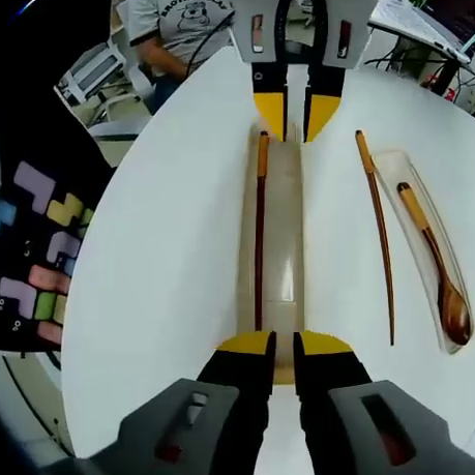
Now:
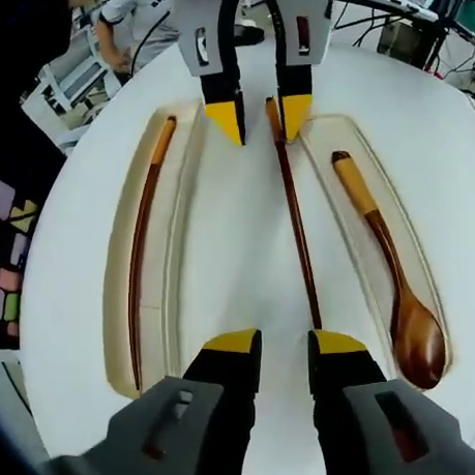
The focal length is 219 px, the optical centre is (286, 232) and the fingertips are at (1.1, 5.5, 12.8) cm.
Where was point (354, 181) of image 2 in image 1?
[413, 206]
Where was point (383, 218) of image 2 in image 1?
[432, 233]
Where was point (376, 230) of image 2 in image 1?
[429, 240]
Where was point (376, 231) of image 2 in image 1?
[429, 241]
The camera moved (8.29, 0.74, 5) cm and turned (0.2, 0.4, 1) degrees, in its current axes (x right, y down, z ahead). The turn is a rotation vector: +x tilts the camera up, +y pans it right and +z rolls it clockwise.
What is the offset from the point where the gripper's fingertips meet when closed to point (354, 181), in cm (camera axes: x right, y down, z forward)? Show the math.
Same point in image 1: (413, 206)
Lens distortion: too large to triangulate
Depth ~ 14.6 cm
Right of the camera ~ 4.8 cm
Down from the camera ~ -3.6 cm
Offset = (right, down, depth) - fingertips = (4.8, -3.6, 14.6) - (1.1, 5.5, 12.8) = (3.7, -9.1, 1.8) cm
Between the fingers? no
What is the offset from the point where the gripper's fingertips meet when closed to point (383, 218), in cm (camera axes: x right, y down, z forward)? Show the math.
Same point in image 1: (432, 233)
Lens distortion: too large to triangulate
Depth ~ 13.6 cm
Right of the camera ~ 6.5 cm
Down from the camera ~ -0.9 cm
Offset = (right, down, depth) - fingertips = (6.5, -0.9, 13.6) - (1.1, 5.5, 12.8) = (5.4, -6.4, 0.8) cm
Between the fingers? no
